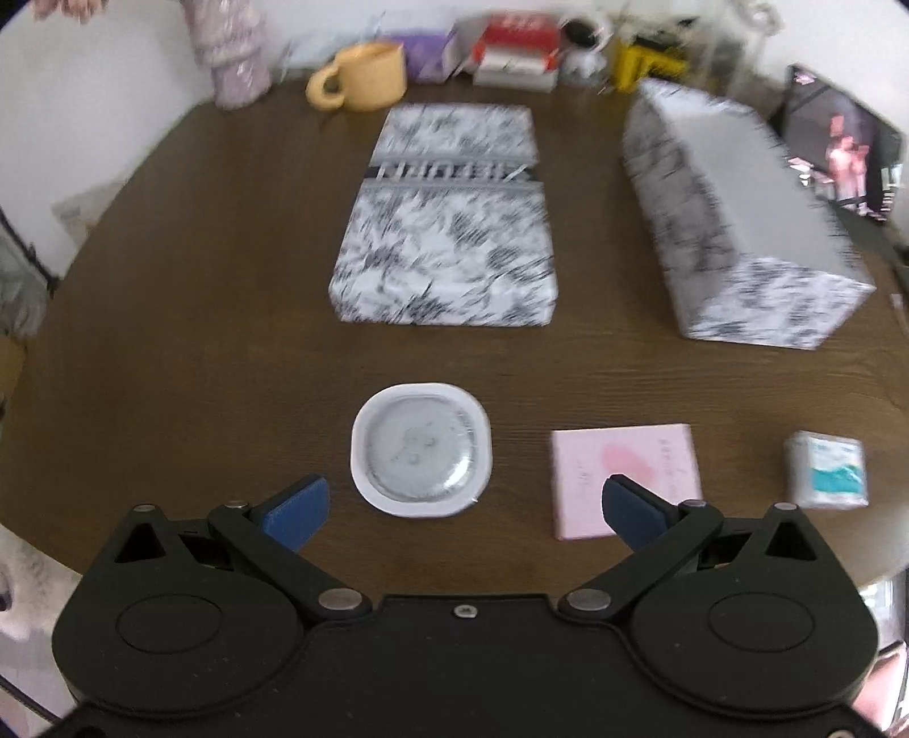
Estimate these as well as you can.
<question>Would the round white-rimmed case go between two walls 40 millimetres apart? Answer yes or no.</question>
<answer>No</answer>
